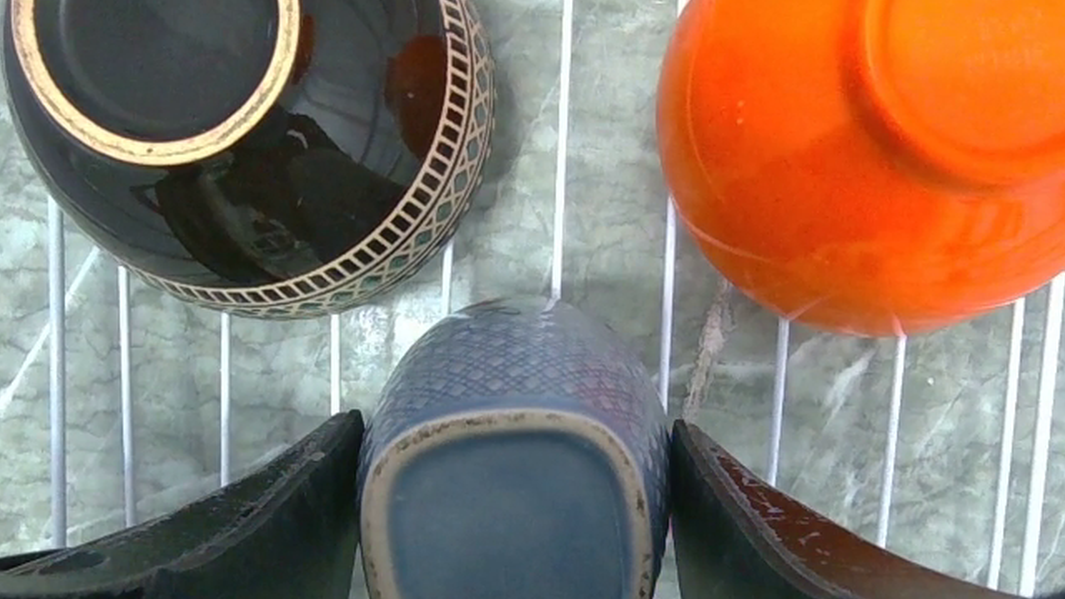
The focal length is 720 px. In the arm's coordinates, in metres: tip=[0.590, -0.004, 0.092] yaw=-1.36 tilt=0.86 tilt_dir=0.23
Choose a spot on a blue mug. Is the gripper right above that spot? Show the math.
Blue mug: pixel (513, 554)
Going straight down, the gripper lands at: (524, 434)
Error right in the picture ≈ 0.000 m
Error up in the picture ≈ -0.012 m
Picture right, in the arm's axes = (cos(yaw), sin(yaw)) = (cos(-1.36), sin(-1.36)) = (0.209, -0.978)
Picture up, in the arm's axes = (-sin(yaw), cos(yaw)) = (0.978, 0.209)
Move = error right · picture right + error up · picture up = 0.000 · (0.209, -0.978) + (-0.012) · (0.978, 0.209) = (-0.012, -0.003) m
Target = tip + move = (0.590, -0.004) + (-0.012, -0.003) = (0.578, -0.007) m
Distance to move = √((-0.012)² + (-0.003)²) = 0.012 m
Lined up (within 0.02 m)? 0.012 < 0.02, so yes
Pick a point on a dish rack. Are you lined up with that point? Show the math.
Dish rack: pixel (566, 163)
Going straight down, the gripper lands at: (524, 434)
Error right in the picture ≈ 0.007 m
Error up in the picture ≈ 0.071 m
Picture right, in the arm's axes = (cos(yaw), sin(yaw)) = (cos(-1.36), sin(-1.36)) = (0.209, -0.978)
Picture up, in the arm's axes = (-sin(yaw), cos(yaw)) = (0.978, 0.209)
Move = error right · picture right + error up · picture up = 0.007 · (0.209, -0.978) + 0.071 · (0.978, 0.209) = (0.071, 0.008) m
Target = tip + move = (0.590, -0.004) + (0.071, 0.008) = (0.661, 0.004) m
Distance to move = √(0.071² + 0.008²) = 0.071 m
Lined up (within 0.02 m)? 0.071 ≥ 0.02, so no
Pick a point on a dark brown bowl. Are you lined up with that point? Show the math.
Dark brown bowl: pixel (233, 113)
Going straight down, the gripper lands at: (524, 434)
Error right in the picture ≈ -0.052 m
Error up in the picture ≈ 0.061 m
Picture right, in the arm's axes = (cos(yaw), sin(yaw)) = (cos(-1.36), sin(-1.36)) = (0.209, -0.978)
Picture up, in the arm's axes = (-sin(yaw), cos(yaw)) = (0.978, 0.209)
Move = error right · picture right + error up · picture up = -0.052 · (0.209, -0.978) + 0.061 · (0.978, 0.209) = (0.049, 0.064) m
Target = tip + move = (0.590, -0.004) + (0.049, 0.064) = (0.639, 0.060) m
Distance to move = √(0.049² + 0.064²) = 0.081 m
Lined up (within 0.02 m)? 0.081 ≥ 0.02, so no
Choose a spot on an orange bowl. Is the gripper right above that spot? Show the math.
Orange bowl: pixel (916, 113)
Going straight down, the gripper lands at: (524, 434)
Error right in the picture ≈ 0.069 m
Error up in the picture ≈ 0.061 m
Picture right, in the arm's axes = (cos(yaw), sin(yaw)) = (cos(-1.36), sin(-1.36)) = (0.209, -0.978)
Picture up, in the arm's axes = (-sin(yaw), cos(yaw)) = (0.978, 0.209)
Move = error right · picture right + error up · picture up = 0.069 · (0.209, -0.978) + 0.061 · (0.978, 0.209) = (0.074, -0.055) m
Target = tip + move = (0.590, -0.004) + (0.074, -0.055) = (0.664, -0.059) m
Distance to move = √(0.074² + (-0.055)²) = 0.092 m
Lined up (within 0.02 m)? 0.092 ≥ 0.02, so no
